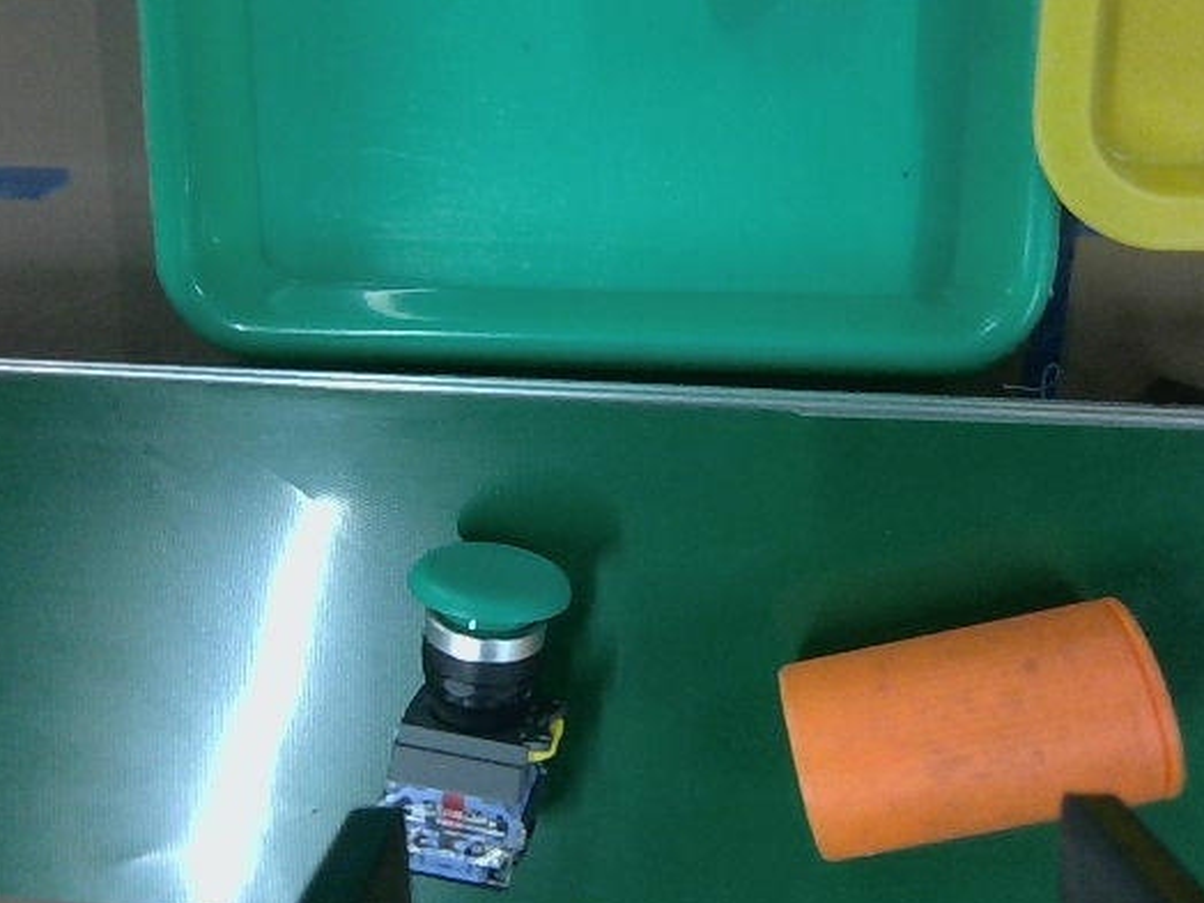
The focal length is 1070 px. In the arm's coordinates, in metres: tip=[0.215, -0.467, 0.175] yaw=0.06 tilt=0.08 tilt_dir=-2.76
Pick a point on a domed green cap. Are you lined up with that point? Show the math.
Domed green cap: pixel (497, 589)
Spot straight below the gripper: (729, 609)
Gap right in the image ≈ -0.054 m
Gap up in the image ≈ 0.010 m
Image right, in the arm's axes = (cos(yaw), sin(yaw)) = (cos(0.06), sin(0.06)) = (0.998, 0.060)
Image up, in the arm's axes = (-sin(yaw), cos(yaw)) = (-0.060, 0.998)
Move = gap right × image right + gap up × image up = -0.054 × (0.998, 0.060) + 0.010 × (-0.060, 0.998) = (-0.054, 0.007) m
New position = tip + move = (0.215, -0.467) + (-0.054, 0.007) = (0.161, -0.460) m
Length of the move = √((-0.054)² + 0.007²) = 0.054 m
Lined up (within 0.02 m)? 0.054 ≥ 0.02, so no
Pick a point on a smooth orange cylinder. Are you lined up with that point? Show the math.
Smooth orange cylinder: pixel (947, 736)
Spot straight below the gripper: (729, 609)
Gap right in the image ≈ 0.047 m
Gap up in the image ≈ -0.017 m
Image right, in the arm's axes = (cos(yaw), sin(yaw)) = (cos(0.06), sin(0.06)) = (0.998, 0.060)
Image up, in the arm's axes = (-sin(yaw), cos(yaw)) = (-0.060, 0.998)
Move = gap right × image right + gap up × image up = 0.047 × (0.998, 0.060) + (-0.017) × (-0.060, 0.998) = (0.048, -0.014) m
New position = tip + move = (0.215, -0.467) + (0.048, -0.014) = (0.263, -0.481) m
Length of the move = √(0.048² + (-0.014)²) = 0.050 m
Lined up (within 0.02 m)? 0.050 ≥ 0.02, so no
